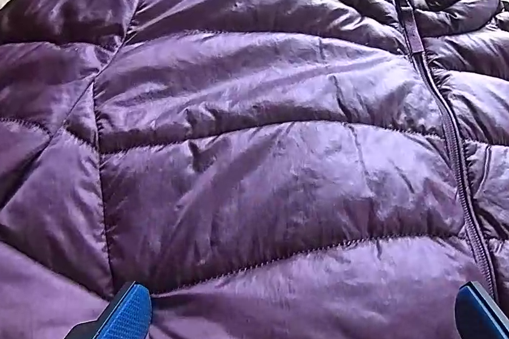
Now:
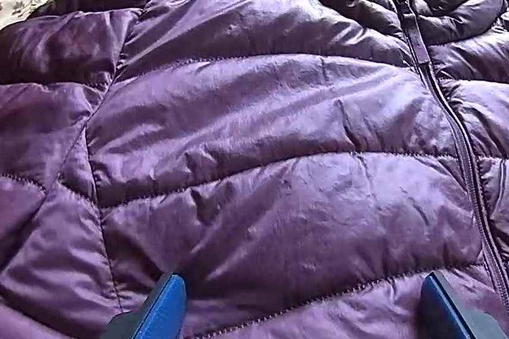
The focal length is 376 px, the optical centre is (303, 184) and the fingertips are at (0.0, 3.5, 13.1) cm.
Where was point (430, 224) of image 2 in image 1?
[414, 192]
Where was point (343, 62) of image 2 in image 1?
[340, 44]
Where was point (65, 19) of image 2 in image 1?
out of view
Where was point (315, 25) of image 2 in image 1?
[316, 9]
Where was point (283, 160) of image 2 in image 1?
[278, 123]
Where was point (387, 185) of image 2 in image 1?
[374, 154]
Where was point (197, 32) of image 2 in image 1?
[204, 6]
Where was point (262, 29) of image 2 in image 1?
[266, 9]
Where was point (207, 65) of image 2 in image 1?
[212, 36]
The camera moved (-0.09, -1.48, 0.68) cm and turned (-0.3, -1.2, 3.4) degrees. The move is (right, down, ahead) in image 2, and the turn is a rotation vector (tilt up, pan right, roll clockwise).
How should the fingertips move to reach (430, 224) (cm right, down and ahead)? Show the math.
In image 1: (414, 192)
Lens distortion: small
With the camera's turn undone = (414, 192) rotated by (0.3, 1.2, -3.4) degrees = (423, 183)
Disparity in y = 183 - 224 = -41 px
Pixels from centre = 183 - 184 = -1 px
Depth = (focal length · move down - pixels from centre · move ahead) / disparity = (376 · (-1.48) - (-1) · 0.68) / (-41) = (-556.48 - (-0.68)) / (-41) = -555.8 / (-41) = 13.6 cm
Right of the camera ≈ 4.7 cm
Down from the camera ≈ 1.5 cm
From the fingertips = (right, down, depth) - fingertips = (4.7, 1.5, 13.6) - (0.0, 3.5, 13.1) = (4.7, -2.0, 0.5) cm
If I closed now, would that point be between the fingertips? no
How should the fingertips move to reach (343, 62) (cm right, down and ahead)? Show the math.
In image 1: (340, 44)
Lens distortion: too large to triangulate
Depth by eye ≈ 17.6 cm
Right of the camera ≈ 1.9 cm
Down from the camera ≈ -5.9 cm
From the fingertips = (right, down, depth) - fingertips = (1.9, -5.9, 17.6) - (0.0, 3.5, 13.1) = (1.9, -9.4, 4.5) cm
If I closed now, would that point be between the fingertips? no
